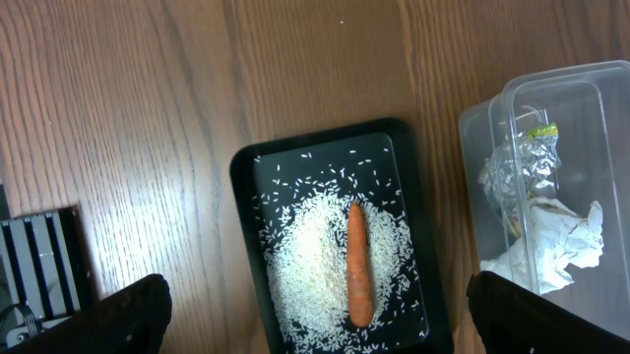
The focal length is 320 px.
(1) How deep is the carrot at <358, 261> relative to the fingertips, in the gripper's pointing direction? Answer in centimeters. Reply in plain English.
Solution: In the gripper's forward direction, the gap from the tips to the carrot at <358, 261> measures 20.2 cm.
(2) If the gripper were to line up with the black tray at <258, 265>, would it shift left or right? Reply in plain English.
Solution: Measured against the claw, the black tray at <258, 265> lies left.
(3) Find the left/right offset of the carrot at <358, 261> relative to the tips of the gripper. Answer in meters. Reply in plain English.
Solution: The left/right displacement of the carrot at <358, 261> relative to the tool tip is 0.045 m right.
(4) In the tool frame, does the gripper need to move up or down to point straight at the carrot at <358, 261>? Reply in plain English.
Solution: In the tool frame, pointing straight at the carrot at <358, 261> requires the gripper to move down.
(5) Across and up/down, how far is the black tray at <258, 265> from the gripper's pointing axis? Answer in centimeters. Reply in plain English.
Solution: The sideways and vertical offset from the gripper's axis to the black tray at <258, 265> is 6.5 cm left and 16.8 cm down.
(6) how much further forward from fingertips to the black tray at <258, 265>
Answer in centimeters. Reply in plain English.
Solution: The gripper's remaining advance to be level with the black tray at <258, 265> is 20.0 cm.
